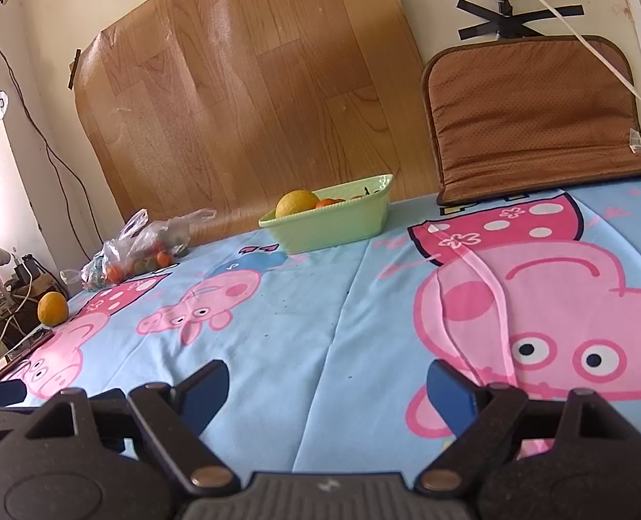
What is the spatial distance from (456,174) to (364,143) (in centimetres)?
13.6

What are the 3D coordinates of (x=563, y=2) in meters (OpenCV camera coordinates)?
(0.366, -0.397, 0.401)

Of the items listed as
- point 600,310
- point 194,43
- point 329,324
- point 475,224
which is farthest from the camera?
point 194,43

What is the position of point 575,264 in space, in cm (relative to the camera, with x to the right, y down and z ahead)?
(16.6, 0.2, 21.1)

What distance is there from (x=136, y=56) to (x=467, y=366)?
0.662 metres

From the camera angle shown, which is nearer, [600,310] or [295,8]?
[600,310]

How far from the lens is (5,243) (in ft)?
2.209

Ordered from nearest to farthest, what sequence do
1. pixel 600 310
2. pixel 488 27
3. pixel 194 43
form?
pixel 600 310 < pixel 488 27 < pixel 194 43

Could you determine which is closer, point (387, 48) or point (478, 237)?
point (478, 237)

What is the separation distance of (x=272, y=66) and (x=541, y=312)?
47.8cm

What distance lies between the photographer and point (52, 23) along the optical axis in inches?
21.44

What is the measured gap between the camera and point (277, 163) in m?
0.570

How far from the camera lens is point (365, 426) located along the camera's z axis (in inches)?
6.28

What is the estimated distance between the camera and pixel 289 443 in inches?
6.46

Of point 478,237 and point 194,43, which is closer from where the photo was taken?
point 478,237

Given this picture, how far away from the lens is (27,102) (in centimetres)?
59.1

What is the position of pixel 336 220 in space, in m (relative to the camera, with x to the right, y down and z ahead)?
(0.016, -0.038, 0.368)

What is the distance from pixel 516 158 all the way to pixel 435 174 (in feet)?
0.390

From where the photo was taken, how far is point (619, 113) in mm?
379

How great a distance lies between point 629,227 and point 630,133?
0.877ft

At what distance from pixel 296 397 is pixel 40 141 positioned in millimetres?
788

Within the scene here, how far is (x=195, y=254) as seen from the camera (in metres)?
0.553

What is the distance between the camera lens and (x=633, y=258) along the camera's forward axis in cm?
18.8
